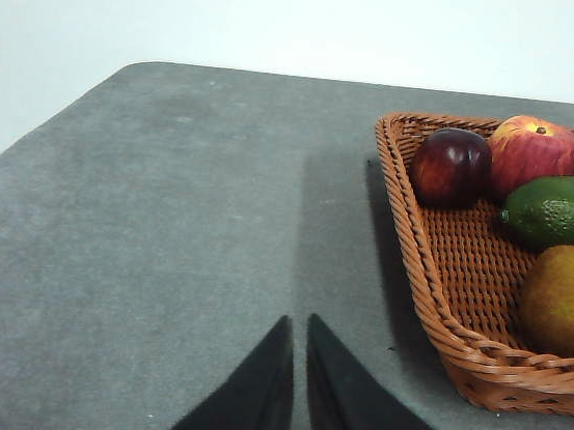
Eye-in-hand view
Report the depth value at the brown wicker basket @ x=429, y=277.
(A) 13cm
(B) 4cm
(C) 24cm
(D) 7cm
C
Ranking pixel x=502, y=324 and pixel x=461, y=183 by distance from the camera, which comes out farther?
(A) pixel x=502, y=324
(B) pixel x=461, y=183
B
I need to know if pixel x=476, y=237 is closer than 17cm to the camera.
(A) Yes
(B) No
B
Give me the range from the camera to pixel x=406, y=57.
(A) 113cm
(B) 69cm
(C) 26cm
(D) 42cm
B
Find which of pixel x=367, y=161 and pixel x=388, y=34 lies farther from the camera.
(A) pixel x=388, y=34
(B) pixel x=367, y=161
A
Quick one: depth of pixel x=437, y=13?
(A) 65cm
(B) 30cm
A
